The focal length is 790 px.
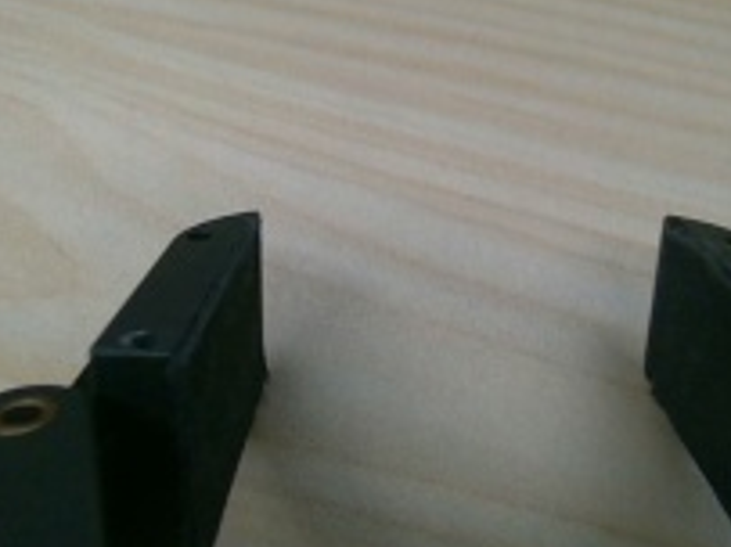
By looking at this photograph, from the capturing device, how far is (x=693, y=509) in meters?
0.101

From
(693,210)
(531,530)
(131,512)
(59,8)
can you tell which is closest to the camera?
(131,512)

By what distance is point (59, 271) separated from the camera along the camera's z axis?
119 mm

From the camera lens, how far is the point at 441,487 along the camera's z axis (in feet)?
0.338

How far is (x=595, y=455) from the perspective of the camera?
10.4cm

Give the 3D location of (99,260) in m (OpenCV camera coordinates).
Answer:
(-0.040, -0.002, 0.120)

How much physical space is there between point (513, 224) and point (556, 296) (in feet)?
0.044

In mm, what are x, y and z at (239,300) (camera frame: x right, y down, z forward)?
(-13, 3, 81)

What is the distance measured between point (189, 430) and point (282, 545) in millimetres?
39

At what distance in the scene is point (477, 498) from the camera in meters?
0.102

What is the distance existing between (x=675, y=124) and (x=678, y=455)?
5.6cm

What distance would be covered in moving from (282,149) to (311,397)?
1.68 inches

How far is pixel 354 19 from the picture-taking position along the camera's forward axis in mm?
142

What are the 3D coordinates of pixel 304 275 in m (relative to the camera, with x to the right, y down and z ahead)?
(-0.009, 0.000, 0.118)

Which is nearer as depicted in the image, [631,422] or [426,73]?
[631,422]

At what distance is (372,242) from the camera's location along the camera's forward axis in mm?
120

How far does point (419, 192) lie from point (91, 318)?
0.053 m

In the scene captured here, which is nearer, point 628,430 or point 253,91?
point 628,430

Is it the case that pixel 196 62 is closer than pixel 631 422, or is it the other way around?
pixel 631 422

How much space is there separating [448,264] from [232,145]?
0.136 ft

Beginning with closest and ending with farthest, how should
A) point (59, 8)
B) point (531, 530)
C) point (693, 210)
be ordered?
point (531, 530)
point (693, 210)
point (59, 8)

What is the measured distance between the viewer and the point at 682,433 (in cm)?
9.7

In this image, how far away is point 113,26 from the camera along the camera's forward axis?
14.2 centimetres
